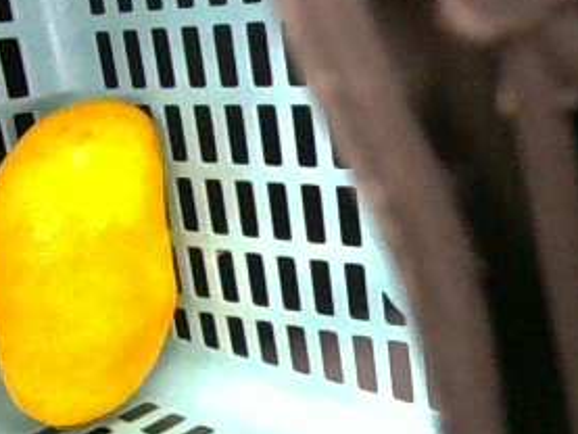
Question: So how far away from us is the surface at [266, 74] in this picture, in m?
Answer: 0.28 meters.

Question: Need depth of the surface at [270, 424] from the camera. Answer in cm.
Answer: 30 centimeters.

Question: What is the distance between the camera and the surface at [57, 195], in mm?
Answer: 292 millimeters.

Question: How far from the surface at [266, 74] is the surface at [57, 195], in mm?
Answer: 80 millimeters.

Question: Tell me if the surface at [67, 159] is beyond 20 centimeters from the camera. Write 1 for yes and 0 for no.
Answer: 1

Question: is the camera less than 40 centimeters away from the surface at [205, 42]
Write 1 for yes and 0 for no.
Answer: 1

